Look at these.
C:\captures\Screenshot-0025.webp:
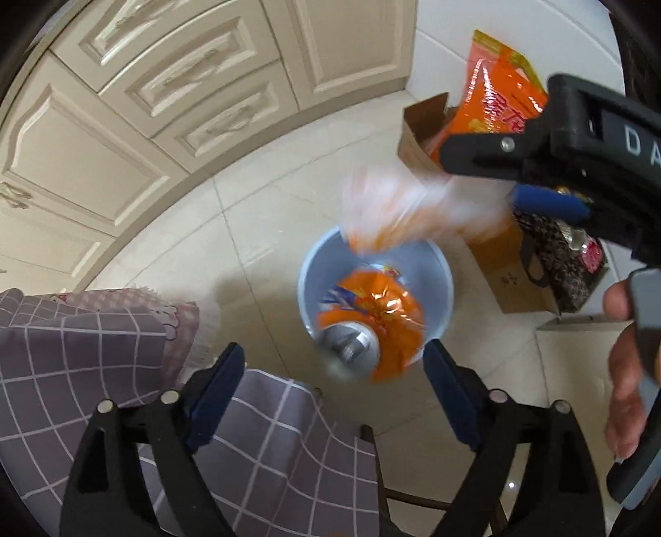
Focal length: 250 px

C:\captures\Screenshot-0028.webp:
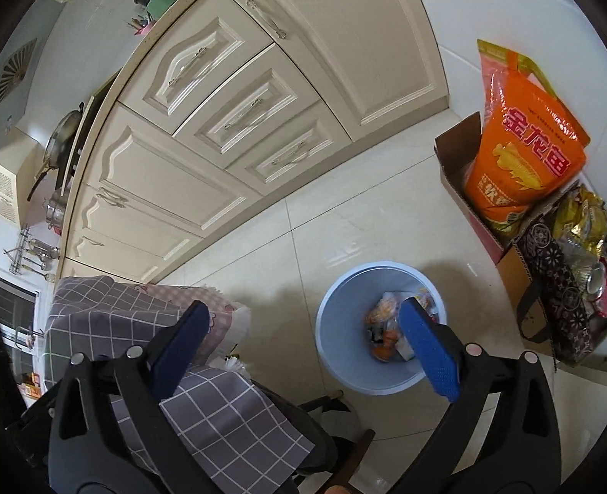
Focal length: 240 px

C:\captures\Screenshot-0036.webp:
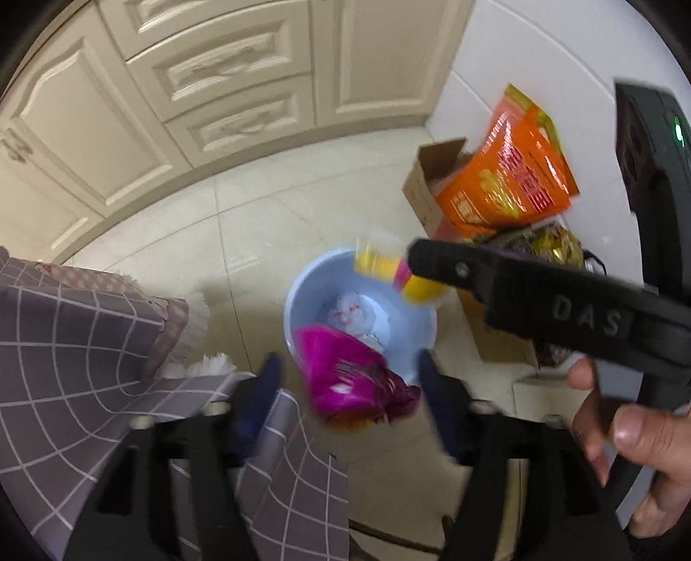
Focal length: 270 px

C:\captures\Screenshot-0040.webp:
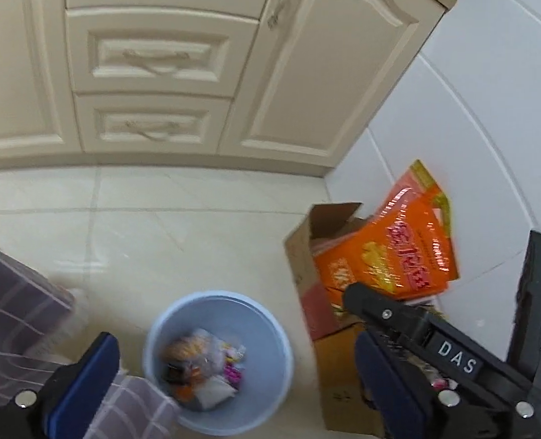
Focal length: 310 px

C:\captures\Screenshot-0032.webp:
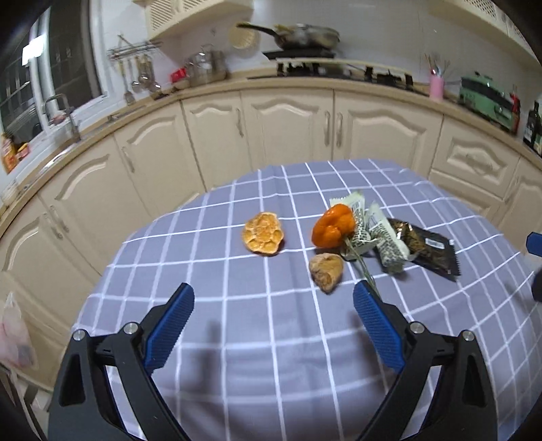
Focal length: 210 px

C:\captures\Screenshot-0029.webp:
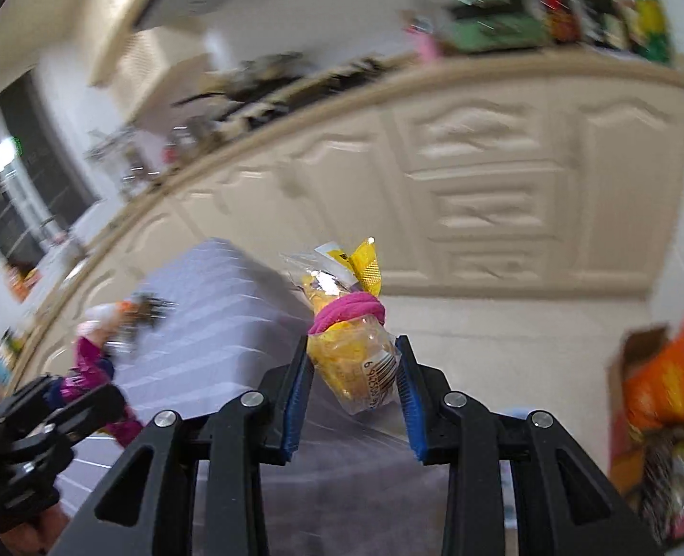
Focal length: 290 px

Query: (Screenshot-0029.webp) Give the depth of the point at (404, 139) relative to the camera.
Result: 26.2 inches.
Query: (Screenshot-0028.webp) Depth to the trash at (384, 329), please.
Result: 21.3 inches.
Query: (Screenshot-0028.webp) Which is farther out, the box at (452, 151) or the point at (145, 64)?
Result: The box at (452, 151).
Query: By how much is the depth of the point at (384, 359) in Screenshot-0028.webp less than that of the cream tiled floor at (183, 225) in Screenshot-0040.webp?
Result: 13.1 inches.
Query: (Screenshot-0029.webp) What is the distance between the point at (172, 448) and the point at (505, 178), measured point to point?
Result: 30.6 inches.
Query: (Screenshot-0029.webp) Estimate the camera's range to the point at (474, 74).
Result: 18.4 inches.
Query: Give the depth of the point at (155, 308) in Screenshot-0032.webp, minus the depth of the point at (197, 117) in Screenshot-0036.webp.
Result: -16.5 inches.
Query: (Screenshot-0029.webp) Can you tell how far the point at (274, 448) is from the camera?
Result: 2.5 inches.
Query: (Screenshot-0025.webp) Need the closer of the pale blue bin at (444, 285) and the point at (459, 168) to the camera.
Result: The point at (459, 168).
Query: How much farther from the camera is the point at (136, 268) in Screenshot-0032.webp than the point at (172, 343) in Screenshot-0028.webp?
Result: 3.8 inches.
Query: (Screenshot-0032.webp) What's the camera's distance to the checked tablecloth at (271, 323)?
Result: 5.2 inches.
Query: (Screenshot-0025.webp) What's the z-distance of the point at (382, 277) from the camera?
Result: 22.2 inches.
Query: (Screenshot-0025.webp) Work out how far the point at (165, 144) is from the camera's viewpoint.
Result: 20.7 inches.
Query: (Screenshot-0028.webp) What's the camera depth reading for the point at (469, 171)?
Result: 20.3 inches.
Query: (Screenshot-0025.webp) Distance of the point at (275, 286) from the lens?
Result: 27.0 inches.
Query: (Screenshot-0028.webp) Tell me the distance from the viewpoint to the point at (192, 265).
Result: 49.0 inches.
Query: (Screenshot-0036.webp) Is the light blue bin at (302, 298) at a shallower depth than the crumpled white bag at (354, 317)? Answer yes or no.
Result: Yes.
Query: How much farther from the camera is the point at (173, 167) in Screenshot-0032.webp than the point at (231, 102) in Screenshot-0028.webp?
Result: 19.3 inches.
